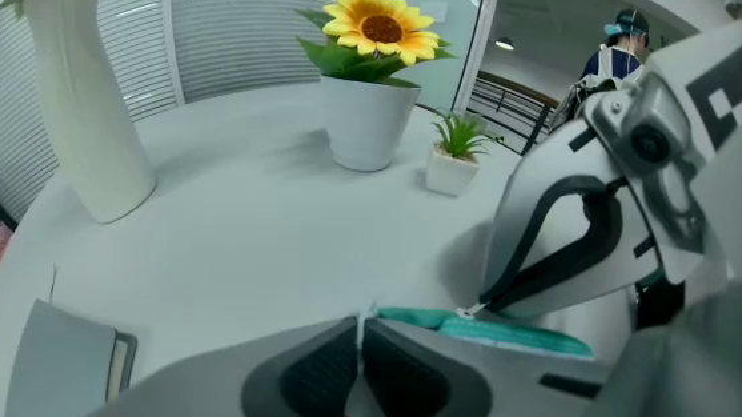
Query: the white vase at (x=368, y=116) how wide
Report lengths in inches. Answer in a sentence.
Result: Measured across, the white vase at (x=368, y=116) comes to 3.2 in.
